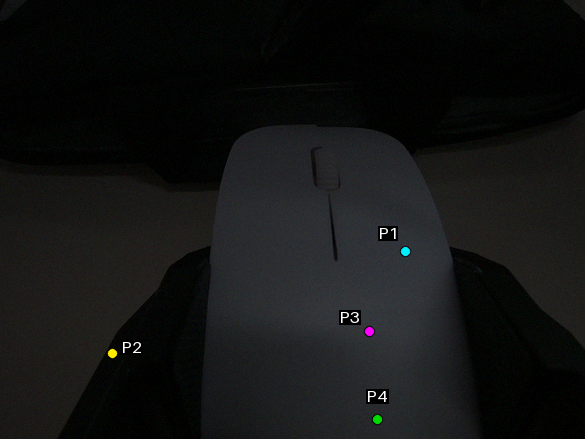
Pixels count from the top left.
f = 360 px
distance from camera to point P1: 8.3 cm
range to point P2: 6.1 cm
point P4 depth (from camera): 6.8 cm
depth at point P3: 7.3 cm
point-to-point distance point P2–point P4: 5.0 cm
